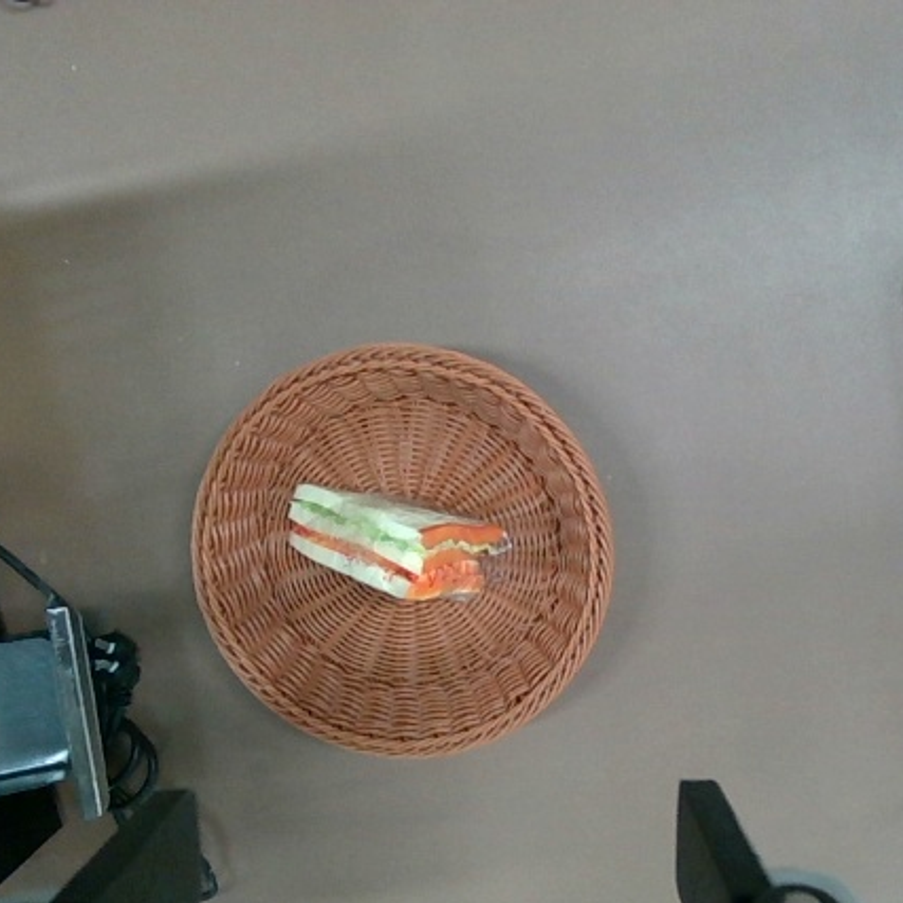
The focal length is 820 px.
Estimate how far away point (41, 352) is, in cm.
59.8
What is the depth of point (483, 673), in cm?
62.0
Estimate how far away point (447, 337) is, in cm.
60.1
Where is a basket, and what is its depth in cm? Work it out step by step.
Pixel: (284, 637)
Edges: (191, 550), (612, 550)
Apparent span = 612 - 191 = 421 px
Actual span: about 29.6 cm
Depth = focal length * actual span / apparent span = 820 * 29.6 / 421 = 57.7 cm
